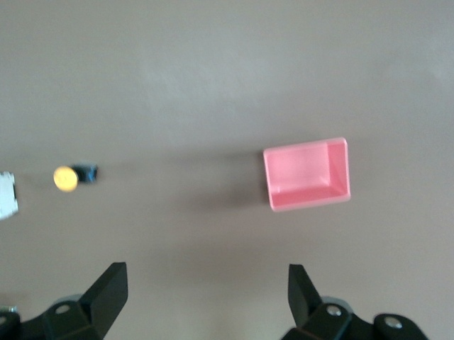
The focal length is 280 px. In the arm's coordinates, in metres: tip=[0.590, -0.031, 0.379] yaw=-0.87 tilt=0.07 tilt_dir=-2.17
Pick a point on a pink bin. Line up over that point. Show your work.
Pink bin: at (306, 173)
Where the gripper would land: (217, 166)
Offset right in the picture ≈ 0.178 m
Offset up in the picture ≈ -0.017 m
Picture right, in the arm's axes = (cos(yaw), sin(yaw)) = (cos(-0.87), sin(-0.87)) = (0.645, -0.764)
Picture up, in the arm's axes = (-sin(yaw), cos(yaw)) = (0.764, 0.645)
Move = offset right × picture right + offset up × picture up = 0.178 × (0.645, -0.764) + (-0.017) × (0.764, 0.645) = (0.102, -0.147) m
Target = tip + move = (0.590, -0.031) + (0.102, -0.147) = (0.692, -0.178) m
Length of the move = √(0.102² + (-0.147)²) = 0.179 m
Lined up already (within 0.02 m)? 0.179 ≥ 0.02, so no
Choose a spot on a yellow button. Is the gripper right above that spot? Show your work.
Yellow button: at (65, 178)
Where the gripper would land: (217, 166)
Offset right in the picture ≈ -0.259 m
Offset up in the picture ≈ -0.004 m
Picture right, in the arm's axes = (cos(yaw), sin(yaw)) = (cos(-0.87), sin(-0.87)) = (0.645, -0.764)
Picture up, in the arm's axes = (-sin(yaw), cos(yaw)) = (0.764, 0.645)
Move = offset right × picture right + offset up × picture up = -0.259 × (0.645, -0.764) + (-0.004) × (0.764, 0.645) = (-0.170, 0.195) m
Target = tip + move = (0.590, -0.031) + (-0.170, 0.195) = (0.420, 0.164) m
Length of the move = √((-0.170)² + 0.195²) = 0.259 m
Lined up (within 0.02 m)? 0.259 ≥ 0.02, so no
